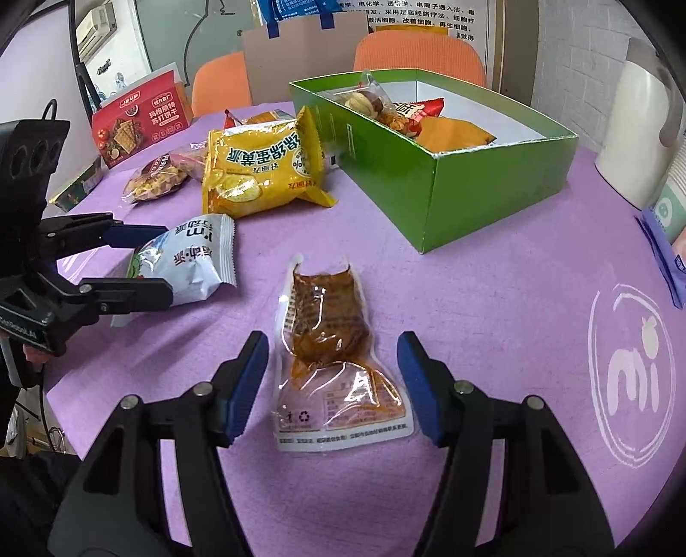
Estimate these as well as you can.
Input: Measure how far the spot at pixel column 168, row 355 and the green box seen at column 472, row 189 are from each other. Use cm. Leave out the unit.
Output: 20.7
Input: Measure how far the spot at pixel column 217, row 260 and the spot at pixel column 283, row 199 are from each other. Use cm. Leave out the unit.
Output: 7.0
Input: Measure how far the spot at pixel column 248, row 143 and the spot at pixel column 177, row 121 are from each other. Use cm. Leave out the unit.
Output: 43.8
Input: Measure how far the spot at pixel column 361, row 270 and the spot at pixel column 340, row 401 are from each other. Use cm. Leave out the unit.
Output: 7.8
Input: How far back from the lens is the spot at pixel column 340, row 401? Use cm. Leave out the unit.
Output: 11.1
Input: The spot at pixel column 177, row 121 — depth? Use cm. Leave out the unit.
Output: 43.4
